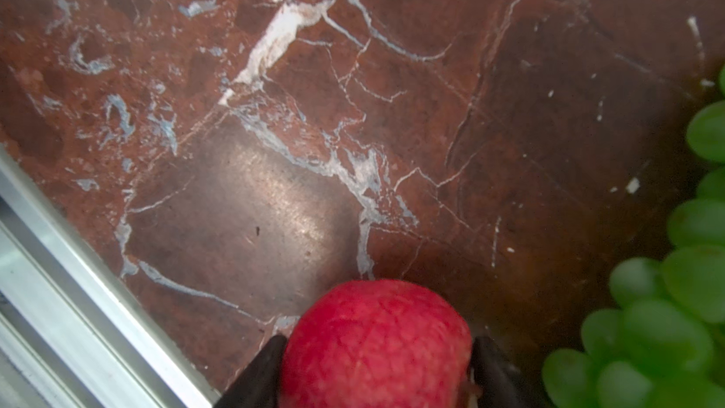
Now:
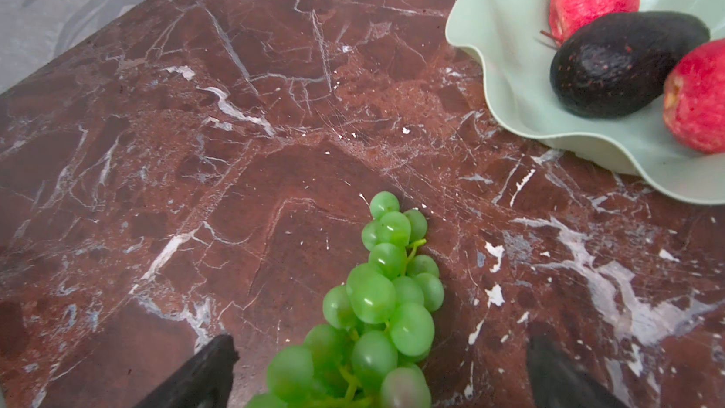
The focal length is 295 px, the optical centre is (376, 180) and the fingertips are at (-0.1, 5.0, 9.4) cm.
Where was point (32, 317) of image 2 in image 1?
[48, 101]
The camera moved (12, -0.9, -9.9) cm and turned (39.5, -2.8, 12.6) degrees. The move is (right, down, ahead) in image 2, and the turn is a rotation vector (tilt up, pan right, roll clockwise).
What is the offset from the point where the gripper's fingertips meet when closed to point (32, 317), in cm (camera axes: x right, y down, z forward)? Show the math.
In image 1: (48, 101)
Lens distortion: small, but non-square pixels can throw off triangulation
Depth ≈ 20.7 cm
Right of the camera ≈ -24.2 cm
Down from the camera ≈ 9.0 cm
Offset = (right, down, depth) − fingertips = (-24.2, 9.0, 20.7) − (-0.1, 5.0, 9.4) = (-24.1, 4.0, 11.3) cm
If I closed now, would that point be between the fingertips? no
